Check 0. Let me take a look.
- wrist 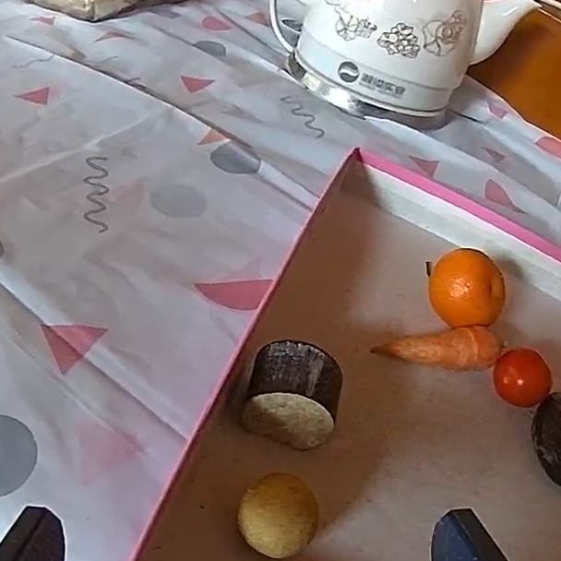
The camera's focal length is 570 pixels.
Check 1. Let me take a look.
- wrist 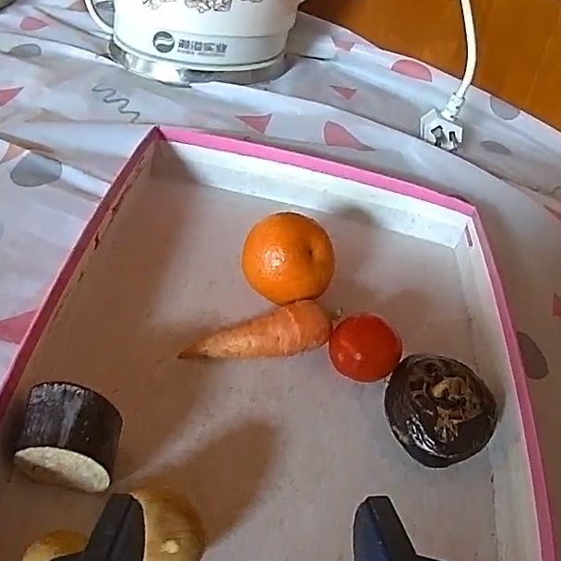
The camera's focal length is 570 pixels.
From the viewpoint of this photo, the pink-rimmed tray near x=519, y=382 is 21.4 cm away.
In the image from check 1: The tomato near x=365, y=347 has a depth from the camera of 21.9 cm.
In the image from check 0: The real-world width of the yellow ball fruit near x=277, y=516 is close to 2.6 cm.
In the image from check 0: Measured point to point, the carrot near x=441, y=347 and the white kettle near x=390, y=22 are 28.4 cm apart.
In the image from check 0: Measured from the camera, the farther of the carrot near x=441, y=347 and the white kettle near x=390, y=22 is the white kettle.
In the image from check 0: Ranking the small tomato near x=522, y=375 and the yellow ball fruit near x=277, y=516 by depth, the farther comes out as the small tomato.
